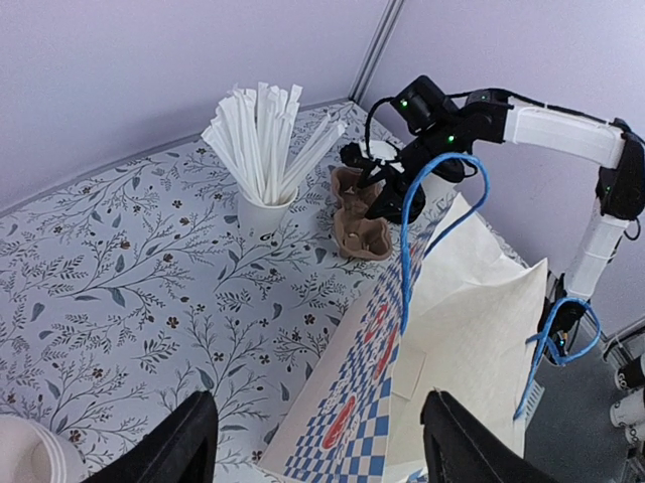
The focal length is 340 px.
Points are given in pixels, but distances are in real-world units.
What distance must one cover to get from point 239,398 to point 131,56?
1.771 feet

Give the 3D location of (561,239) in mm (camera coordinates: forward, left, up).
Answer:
(706, -600, -8)

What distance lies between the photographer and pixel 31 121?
38.4 cm

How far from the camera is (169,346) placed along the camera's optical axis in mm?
410

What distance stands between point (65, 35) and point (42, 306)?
1.271 feet

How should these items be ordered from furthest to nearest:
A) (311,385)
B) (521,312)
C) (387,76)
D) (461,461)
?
(387,76) > (311,385) > (521,312) > (461,461)

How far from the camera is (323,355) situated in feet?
1.534

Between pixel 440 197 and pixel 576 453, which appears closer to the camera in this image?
pixel 576 453

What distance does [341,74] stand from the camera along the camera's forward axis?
0.875m

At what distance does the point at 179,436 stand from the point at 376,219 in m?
0.562

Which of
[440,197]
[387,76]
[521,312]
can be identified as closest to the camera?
[521,312]

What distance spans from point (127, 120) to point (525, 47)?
2.734 feet

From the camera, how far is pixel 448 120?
1.453 feet

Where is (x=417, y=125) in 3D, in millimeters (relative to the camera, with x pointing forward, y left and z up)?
(471, -144, 163)

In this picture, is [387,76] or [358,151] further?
[387,76]

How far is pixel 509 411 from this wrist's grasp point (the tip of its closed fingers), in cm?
20.2

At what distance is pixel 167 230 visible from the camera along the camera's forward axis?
0.513m

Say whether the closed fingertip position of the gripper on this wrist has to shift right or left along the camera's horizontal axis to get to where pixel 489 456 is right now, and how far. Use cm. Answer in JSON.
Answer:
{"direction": "right", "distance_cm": 3.5}

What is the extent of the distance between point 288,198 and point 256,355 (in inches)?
9.09

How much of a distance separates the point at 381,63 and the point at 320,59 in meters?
0.210

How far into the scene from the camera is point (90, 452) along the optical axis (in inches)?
11.52

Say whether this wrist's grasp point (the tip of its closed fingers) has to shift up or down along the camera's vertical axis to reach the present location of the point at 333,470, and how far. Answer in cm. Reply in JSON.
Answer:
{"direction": "down", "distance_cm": 10.5}

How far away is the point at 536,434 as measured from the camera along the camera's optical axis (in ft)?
1.540

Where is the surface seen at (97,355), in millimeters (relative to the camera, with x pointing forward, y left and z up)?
(367, 291, -156)

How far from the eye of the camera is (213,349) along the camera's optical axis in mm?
428

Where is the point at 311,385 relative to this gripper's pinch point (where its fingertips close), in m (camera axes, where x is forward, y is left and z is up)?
(0.309, 0.010, -0.135)

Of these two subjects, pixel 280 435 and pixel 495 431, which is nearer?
pixel 495 431
